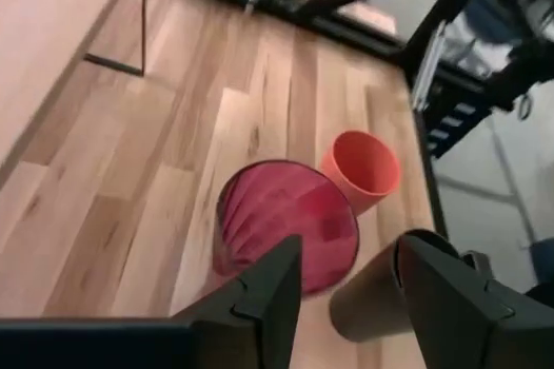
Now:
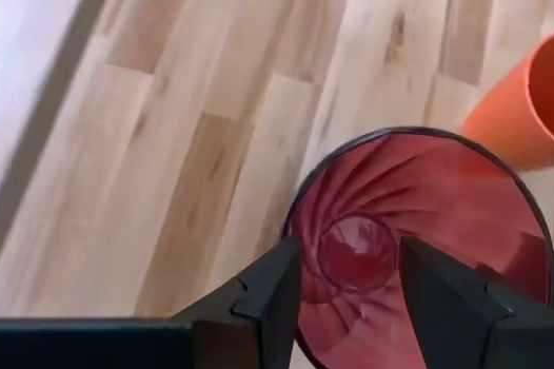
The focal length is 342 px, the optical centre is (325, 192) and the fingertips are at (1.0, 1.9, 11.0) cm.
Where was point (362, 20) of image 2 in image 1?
[229, 130]
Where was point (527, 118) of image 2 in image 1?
[340, 179]
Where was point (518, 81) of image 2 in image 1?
[328, 157]
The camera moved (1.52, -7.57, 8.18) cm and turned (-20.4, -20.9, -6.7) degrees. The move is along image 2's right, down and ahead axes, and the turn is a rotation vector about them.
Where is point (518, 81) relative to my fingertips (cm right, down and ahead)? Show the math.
Match in image 1: (328, 157)
Lens distortion: small
Without the rotation = (328, 157) rotated by (20.4, 20.9, 6.7) degrees = (482, 22)
Disparity in y = 22 - 81 = -59 px
Pixels from centre = 22 - 192 = -170 px
Depth = (focal length · move down - pixels from centre · move ahead) / disparity = (342 · (-7.57) - (-170) · 8.18) / (-59) = (-2588.94 - (-1390.6)) / (-59) = -1198.34 / (-59) = 20.3 cm
Right of the camera ≈ 11.6 cm
Down from the camera ≈ -6.7 cm
From the fingertips = (right, down, depth) - fingertips = (11.6, -6.7, 20.3) - (1.0, 1.9, 11.0) = (10.6, -8.6, 9.3) cm
Would closing now pinch that exact spot? no
